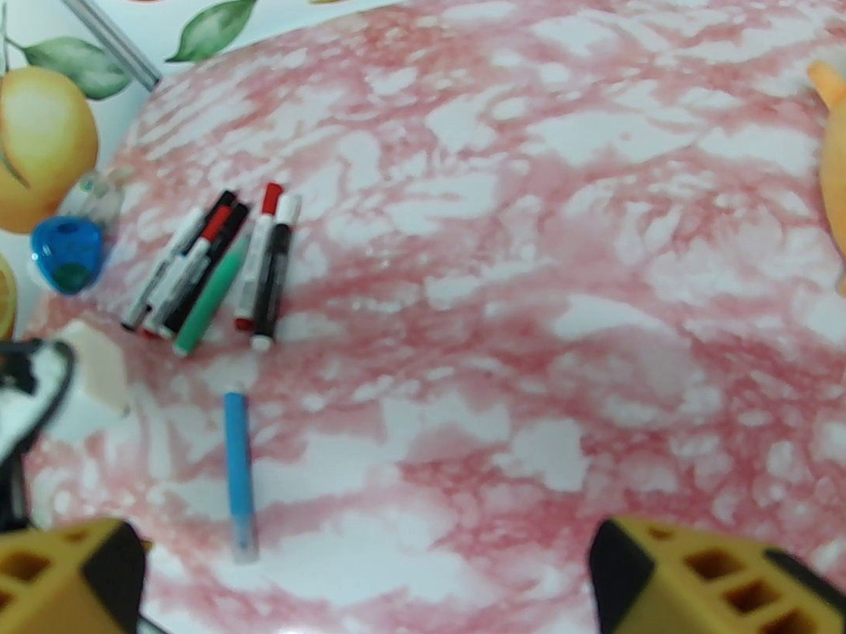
Q1. If the gripper's lateral error is its position minus the red cap at x=274, y=190's, with rightward positive in the camera view, is that error positive or negative?
A1. positive

Q2. After rotating the image 180 degrees, would the red cap at x=274, y=190 be shown higher than the blue pen at x=236, y=409?
A2. no

Q3. Stitching this image onto the right end of a panorama, would the red cap at x=274, y=190 sit nearer the stitch line than the far edge?
A3. yes

